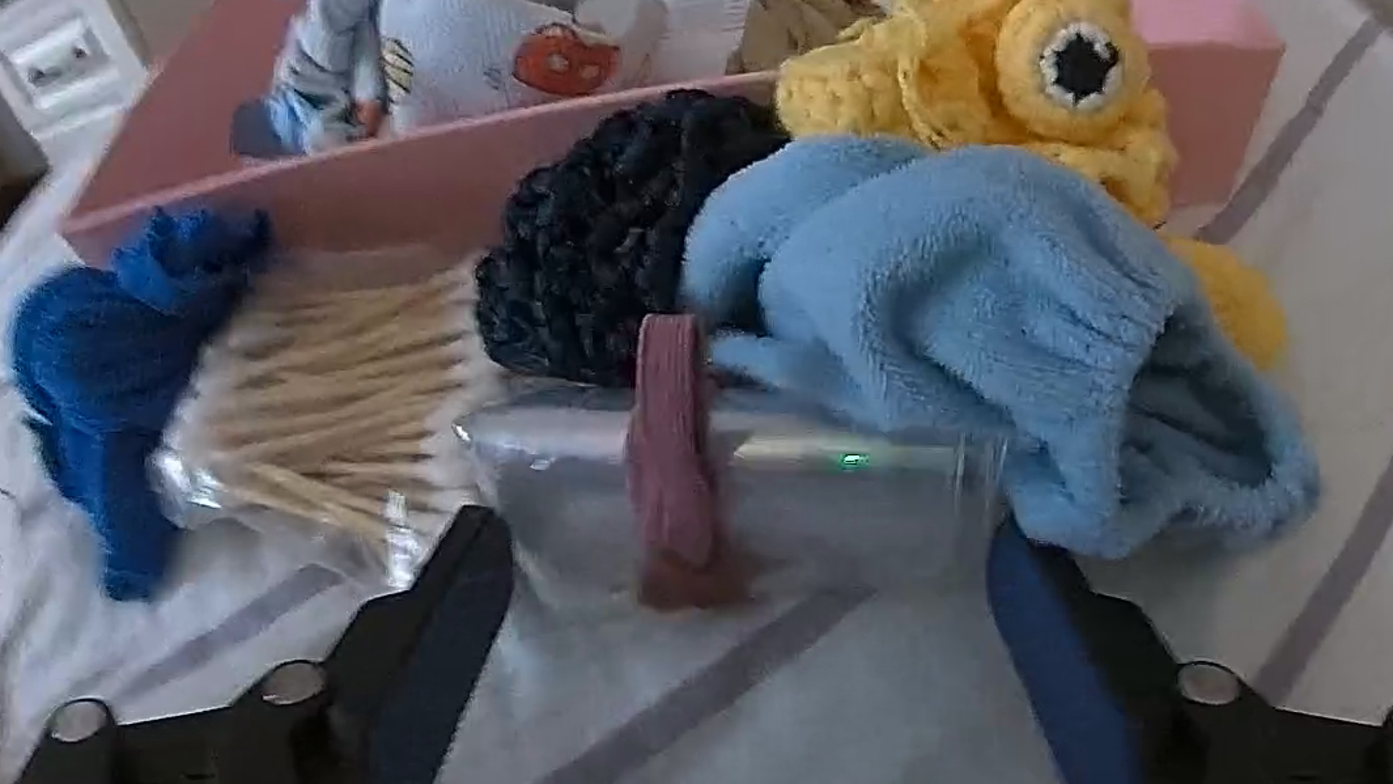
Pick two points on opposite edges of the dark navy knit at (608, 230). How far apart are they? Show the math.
Actual span ≈ 5.5 cm
Endpoints: (516, 375), (698, 91)
Apparent span = √((698 - 516)² + (375 - 91)²) = 337 px
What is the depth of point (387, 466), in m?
0.124
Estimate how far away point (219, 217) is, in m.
0.132
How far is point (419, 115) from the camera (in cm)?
15.5
